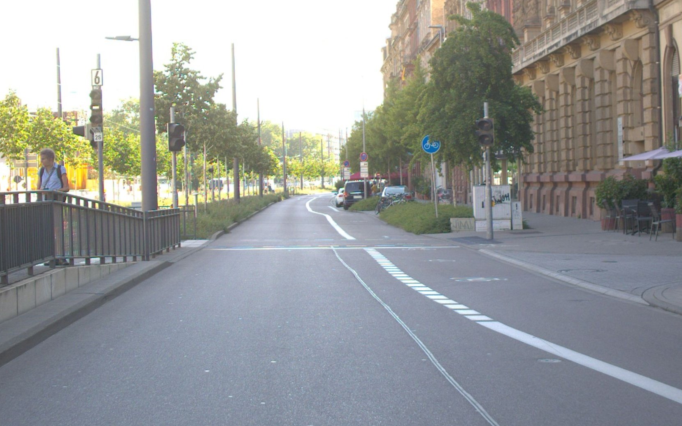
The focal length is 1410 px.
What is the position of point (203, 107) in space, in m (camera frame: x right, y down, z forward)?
(-4.50, -3.43, 45.96)

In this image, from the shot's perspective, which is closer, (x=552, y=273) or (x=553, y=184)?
(x=552, y=273)

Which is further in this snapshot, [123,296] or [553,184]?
[553,184]

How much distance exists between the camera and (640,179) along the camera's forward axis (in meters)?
43.4

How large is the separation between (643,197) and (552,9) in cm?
2212

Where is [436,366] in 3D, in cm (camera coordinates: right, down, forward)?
(79, 126, 1162)

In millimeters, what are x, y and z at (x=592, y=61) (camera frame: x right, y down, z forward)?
(8669, -5190, 48653)

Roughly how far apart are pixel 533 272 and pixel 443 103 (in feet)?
107

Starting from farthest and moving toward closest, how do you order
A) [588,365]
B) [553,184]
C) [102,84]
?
[553,184], [102,84], [588,365]

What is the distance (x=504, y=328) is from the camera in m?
14.7

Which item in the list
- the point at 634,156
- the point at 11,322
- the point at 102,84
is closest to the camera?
the point at 11,322

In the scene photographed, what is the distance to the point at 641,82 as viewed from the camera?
43.2 metres

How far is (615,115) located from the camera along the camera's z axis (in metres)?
46.8

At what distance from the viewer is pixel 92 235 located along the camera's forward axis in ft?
64.6

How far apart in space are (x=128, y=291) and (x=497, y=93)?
93.4 feet

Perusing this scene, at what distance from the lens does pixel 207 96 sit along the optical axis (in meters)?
46.1

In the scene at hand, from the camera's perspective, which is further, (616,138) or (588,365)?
(616,138)

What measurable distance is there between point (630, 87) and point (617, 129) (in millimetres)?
1471

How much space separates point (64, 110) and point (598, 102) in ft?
117

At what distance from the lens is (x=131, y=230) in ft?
78.1

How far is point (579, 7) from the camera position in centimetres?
5340

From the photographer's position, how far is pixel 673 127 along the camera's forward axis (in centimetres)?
3942

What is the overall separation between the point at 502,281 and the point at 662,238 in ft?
40.3
